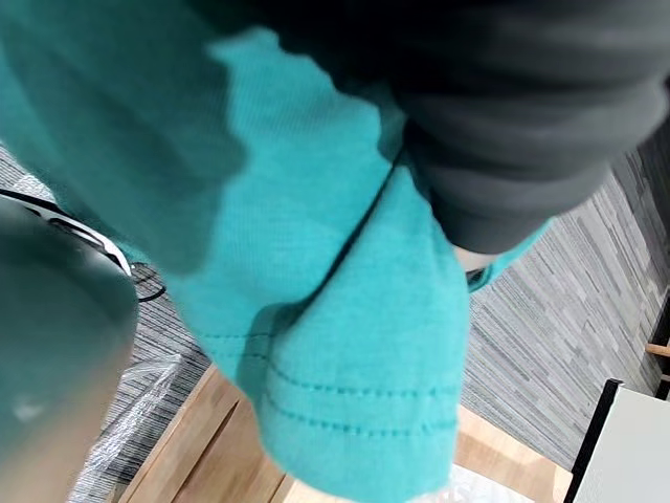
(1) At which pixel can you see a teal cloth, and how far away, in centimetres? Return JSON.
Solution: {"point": [345, 347], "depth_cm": 6.7}
